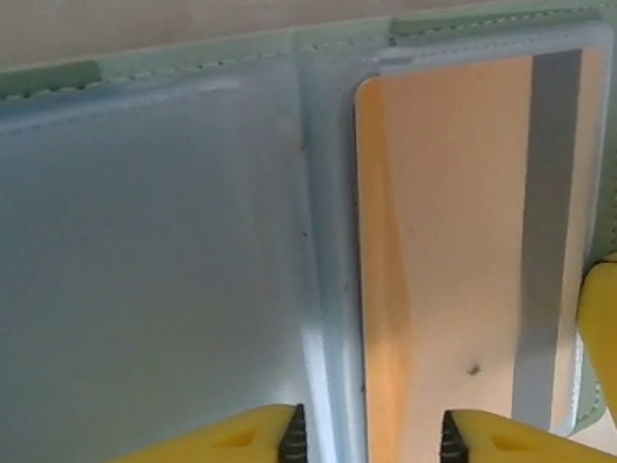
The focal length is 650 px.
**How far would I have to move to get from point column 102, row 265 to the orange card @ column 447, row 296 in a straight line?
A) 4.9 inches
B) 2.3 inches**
B)

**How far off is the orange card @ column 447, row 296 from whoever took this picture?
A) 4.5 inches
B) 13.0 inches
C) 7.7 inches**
A)

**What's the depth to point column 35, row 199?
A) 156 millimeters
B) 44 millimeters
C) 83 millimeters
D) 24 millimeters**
C)

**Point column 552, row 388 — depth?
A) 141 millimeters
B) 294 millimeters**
A)

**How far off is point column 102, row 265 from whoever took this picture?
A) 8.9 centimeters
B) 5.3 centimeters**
A)

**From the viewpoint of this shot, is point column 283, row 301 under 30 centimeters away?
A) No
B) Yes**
B)

